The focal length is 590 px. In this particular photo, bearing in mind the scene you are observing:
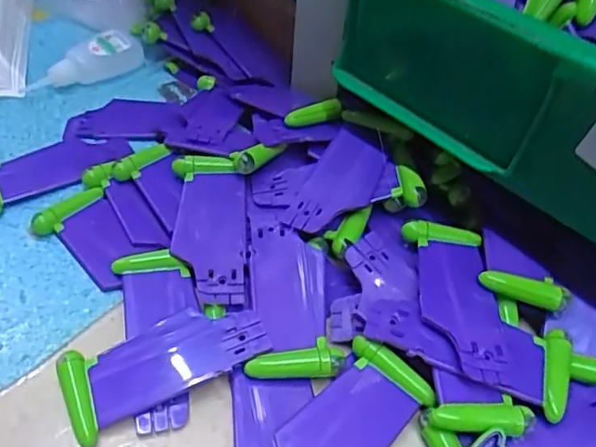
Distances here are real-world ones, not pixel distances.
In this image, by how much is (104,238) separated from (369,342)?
0.15 meters

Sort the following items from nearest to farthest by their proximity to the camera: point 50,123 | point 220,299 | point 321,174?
1. point 220,299
2. point 321,174
3. point 50,123

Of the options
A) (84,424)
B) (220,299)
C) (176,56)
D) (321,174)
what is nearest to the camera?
(84,424)

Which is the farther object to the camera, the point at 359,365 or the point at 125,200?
the point at 125,200

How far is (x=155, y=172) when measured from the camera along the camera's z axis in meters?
0.34

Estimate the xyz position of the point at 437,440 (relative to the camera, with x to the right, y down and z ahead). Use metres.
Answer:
(0.059, 0.092, 0.251)

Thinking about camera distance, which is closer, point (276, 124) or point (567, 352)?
point (567, 352)

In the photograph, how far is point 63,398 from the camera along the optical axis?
260 mm

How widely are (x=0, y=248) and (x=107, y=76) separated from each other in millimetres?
158

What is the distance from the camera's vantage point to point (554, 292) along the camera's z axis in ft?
0.92

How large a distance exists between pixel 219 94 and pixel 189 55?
0.05 m

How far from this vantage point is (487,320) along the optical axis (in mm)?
272

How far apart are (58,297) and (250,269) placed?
0.320ft

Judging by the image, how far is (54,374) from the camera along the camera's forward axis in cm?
26.6

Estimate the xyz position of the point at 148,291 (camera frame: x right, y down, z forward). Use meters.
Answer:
(-0.076, 0.035, 0.298)

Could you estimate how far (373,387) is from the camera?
0.26 meters

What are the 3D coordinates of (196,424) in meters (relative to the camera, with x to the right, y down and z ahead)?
(-0.044, 0.088, 0.258)

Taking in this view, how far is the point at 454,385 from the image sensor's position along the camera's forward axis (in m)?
0.26

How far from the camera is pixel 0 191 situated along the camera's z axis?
1.081ft

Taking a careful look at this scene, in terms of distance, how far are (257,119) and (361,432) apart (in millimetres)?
196

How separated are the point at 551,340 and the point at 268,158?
0.17 m

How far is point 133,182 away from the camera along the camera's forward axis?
336mm
